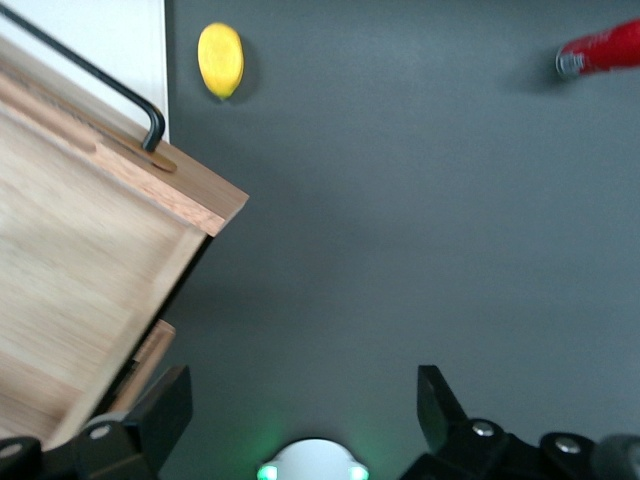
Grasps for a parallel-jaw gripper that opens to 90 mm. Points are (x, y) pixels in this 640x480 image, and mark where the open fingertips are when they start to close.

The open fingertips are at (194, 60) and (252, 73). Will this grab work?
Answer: Yes

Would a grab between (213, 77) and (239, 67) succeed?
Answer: No

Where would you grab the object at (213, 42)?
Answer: [[195, 63], [252, 63]]

